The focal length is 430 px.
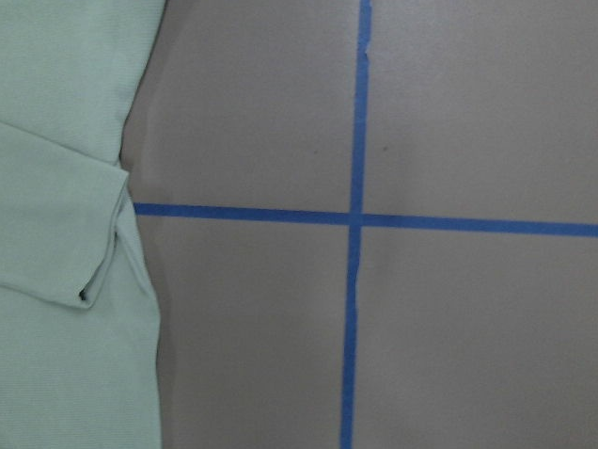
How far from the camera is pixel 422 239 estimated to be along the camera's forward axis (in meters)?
0.338

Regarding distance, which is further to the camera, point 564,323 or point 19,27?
point 19,27

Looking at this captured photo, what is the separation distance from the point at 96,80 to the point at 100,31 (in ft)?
0.138

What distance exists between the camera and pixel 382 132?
34.2cm

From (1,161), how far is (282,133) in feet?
0.760

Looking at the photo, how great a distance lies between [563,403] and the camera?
330 millimetres

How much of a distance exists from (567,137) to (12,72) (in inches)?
17.70

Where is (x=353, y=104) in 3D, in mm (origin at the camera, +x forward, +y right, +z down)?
(344, 43, -95)

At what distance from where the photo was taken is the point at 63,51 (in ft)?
1.173

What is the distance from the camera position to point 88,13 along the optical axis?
1.177ft

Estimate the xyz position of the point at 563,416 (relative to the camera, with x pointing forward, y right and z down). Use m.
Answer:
(0.330, 0.202, 0.146)

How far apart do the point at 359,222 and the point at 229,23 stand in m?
0.192

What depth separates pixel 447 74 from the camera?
341 mm

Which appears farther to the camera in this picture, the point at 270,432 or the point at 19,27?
the point at 19,27

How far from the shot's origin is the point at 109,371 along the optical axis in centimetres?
34.6

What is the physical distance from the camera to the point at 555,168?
334 millimetres

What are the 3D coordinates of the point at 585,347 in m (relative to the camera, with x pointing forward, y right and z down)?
(0.330, 0.218, 0.094)

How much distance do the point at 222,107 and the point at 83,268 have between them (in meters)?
0.171

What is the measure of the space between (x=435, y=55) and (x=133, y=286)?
0.301 m

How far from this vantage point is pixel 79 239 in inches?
13.75
